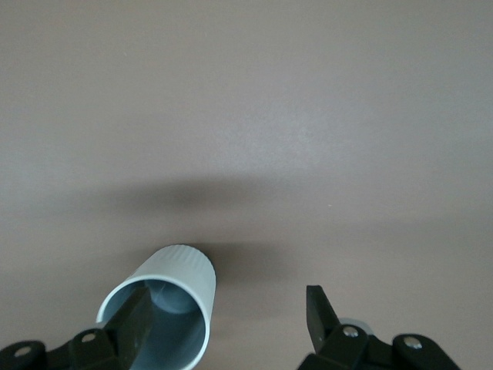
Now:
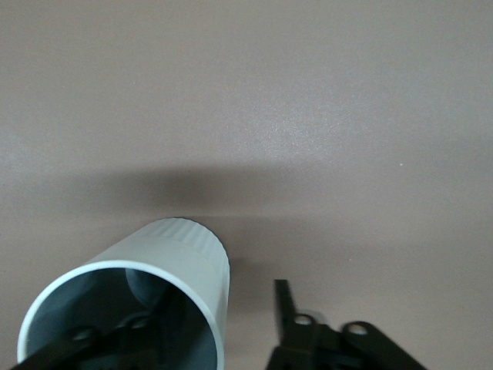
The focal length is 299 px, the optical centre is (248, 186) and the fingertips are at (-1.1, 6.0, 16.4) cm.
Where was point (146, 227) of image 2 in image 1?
[160, 253]
